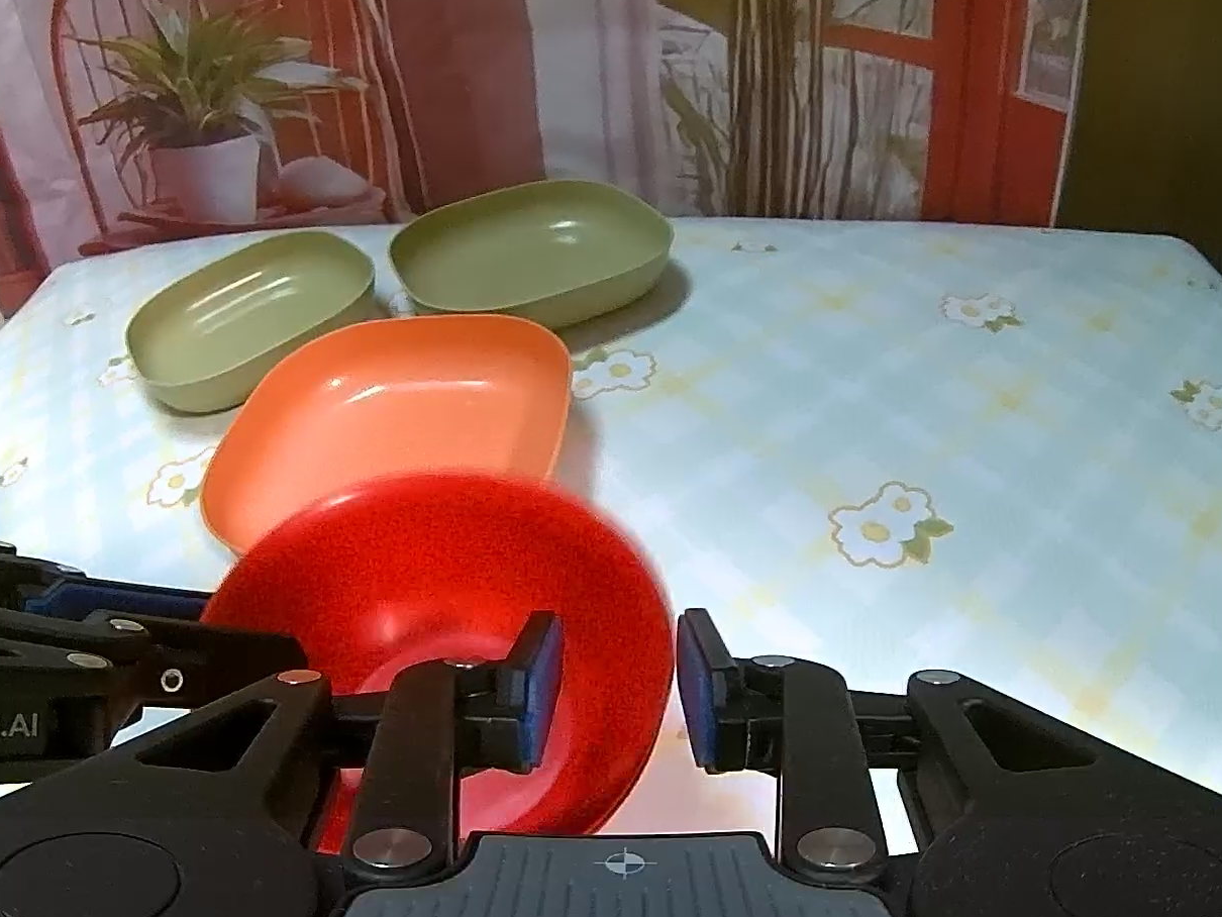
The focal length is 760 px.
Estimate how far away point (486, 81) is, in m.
0.511
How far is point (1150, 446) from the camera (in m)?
0.277
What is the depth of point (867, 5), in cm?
41.3
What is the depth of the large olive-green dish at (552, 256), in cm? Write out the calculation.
True size ~ 14.8 cm
Edges: (406, 289), (669, 224)
Apparent size = sqrt((669 - 406)**2 + (289 - 224)**2) = 271 px
Depth = focal length * true size / apparent size = 760 * 14.8 / 271 = 41.5 cm
